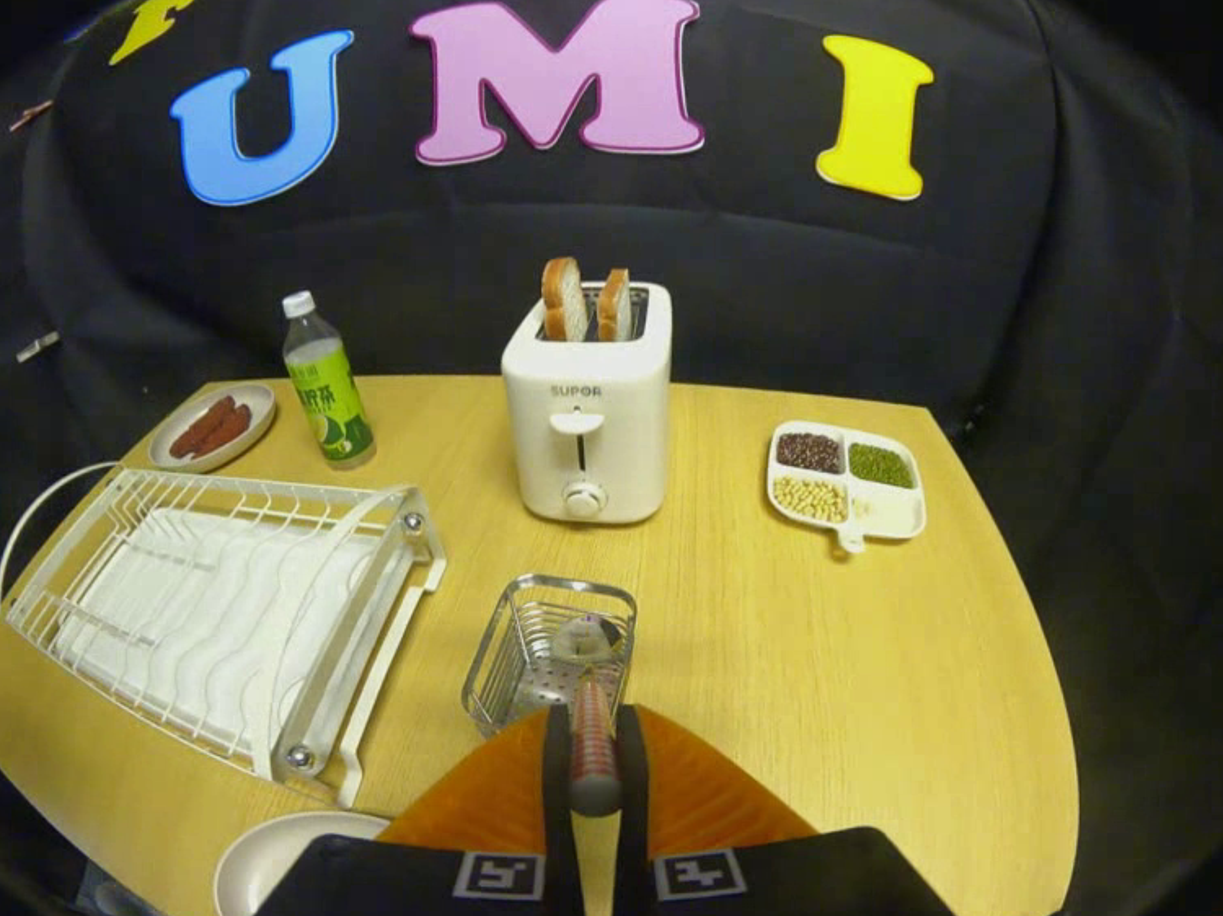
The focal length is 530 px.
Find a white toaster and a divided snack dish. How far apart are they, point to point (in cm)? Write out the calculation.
White toaster: at (589, 388), depth ≈ 34.2 cm
Divided snack dish: at (821, 491), depth ≈ 43.3 cm
Gap across the image ≈ 21.1 cm
Depth gap = 43.3 − 34.2 = 9.1 cm
Total distance = √(gap across the image² + depth gap²) = √(21.1² + 9.1²) = 23.0 cm
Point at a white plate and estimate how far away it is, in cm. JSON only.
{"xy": [248, 393], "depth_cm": 60.9}
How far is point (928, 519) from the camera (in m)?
0.414
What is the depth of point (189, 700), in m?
0.278
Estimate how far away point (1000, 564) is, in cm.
36.3
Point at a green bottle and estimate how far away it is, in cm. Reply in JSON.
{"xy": [313, 352], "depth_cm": 41.5}
